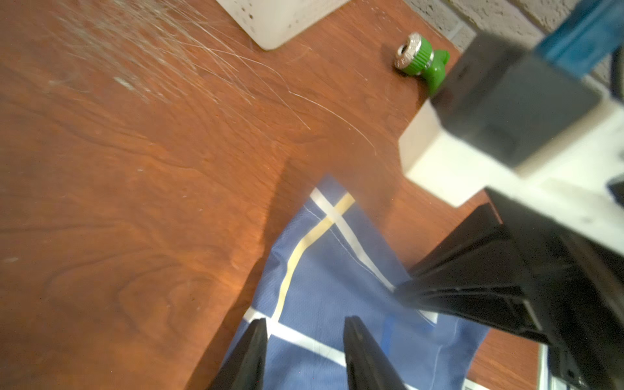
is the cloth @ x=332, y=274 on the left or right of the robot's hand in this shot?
Right.
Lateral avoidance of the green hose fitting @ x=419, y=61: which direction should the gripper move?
Left.
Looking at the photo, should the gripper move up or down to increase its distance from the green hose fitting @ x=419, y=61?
Down.
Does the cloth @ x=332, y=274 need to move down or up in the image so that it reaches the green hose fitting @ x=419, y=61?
Up.
